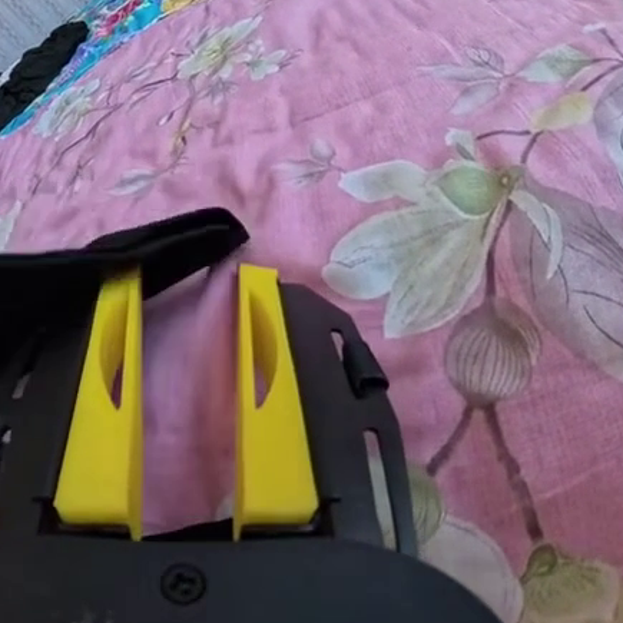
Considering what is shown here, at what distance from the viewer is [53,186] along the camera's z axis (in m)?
0.350

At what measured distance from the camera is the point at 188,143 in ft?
0.928

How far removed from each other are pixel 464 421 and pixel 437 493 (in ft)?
0.083

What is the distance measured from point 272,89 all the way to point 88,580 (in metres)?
0.317

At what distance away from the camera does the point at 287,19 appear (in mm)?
320

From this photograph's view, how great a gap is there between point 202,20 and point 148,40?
0.402 ft

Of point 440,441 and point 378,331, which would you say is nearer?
point 440,441

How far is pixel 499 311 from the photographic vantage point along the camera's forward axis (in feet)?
0.483

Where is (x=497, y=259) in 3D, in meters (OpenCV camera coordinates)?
(0.074, -0.018, 0.154)

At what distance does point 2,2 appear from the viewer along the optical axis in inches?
42.35

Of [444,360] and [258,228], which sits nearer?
[444,360]

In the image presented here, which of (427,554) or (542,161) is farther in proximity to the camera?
(542,161)

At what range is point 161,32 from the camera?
48.0cm

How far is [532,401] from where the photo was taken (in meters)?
0.130

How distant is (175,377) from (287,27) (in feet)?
1.061

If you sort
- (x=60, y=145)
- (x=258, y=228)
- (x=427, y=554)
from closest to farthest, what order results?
(x=427, y=554), (x=258, y=228), (x=60, y=145)

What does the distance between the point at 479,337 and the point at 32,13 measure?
2105mm

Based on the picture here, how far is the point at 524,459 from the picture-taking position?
123 millimetres

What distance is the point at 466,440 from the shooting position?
0.134 metres

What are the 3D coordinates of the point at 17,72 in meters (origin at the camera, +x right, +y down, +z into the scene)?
(-0.716, -0.619, 0.718)

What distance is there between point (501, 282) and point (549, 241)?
0.084 ft

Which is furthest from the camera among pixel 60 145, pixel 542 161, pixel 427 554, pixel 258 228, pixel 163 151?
pixel 60 145

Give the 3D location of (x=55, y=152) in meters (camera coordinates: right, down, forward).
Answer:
(-0.302, -0.193, 0.391)
